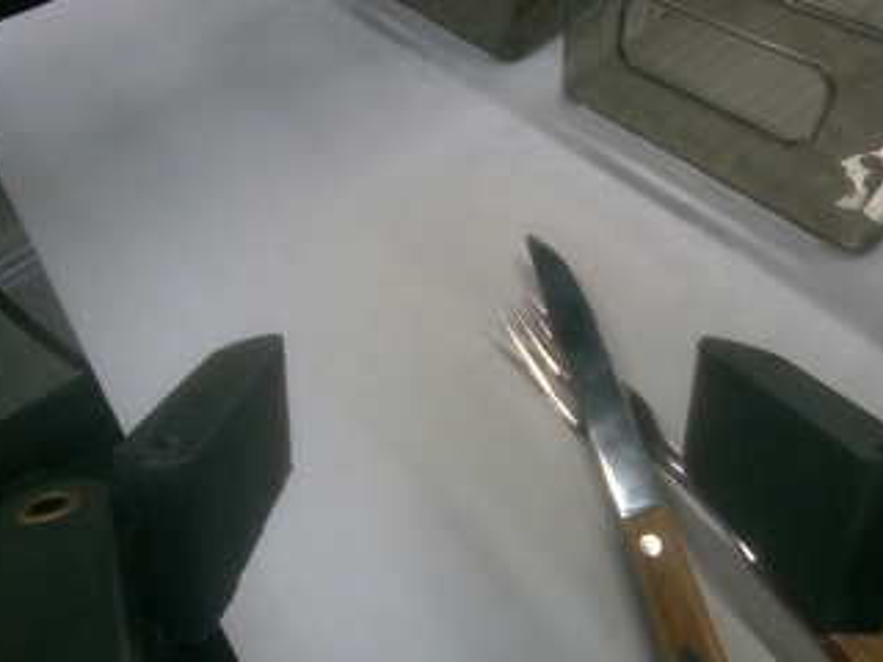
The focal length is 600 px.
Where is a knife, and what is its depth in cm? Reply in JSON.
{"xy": [674, 602], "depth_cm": 15.2}
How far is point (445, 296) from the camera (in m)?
0.23
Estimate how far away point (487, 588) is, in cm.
17.1
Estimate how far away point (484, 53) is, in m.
0.32
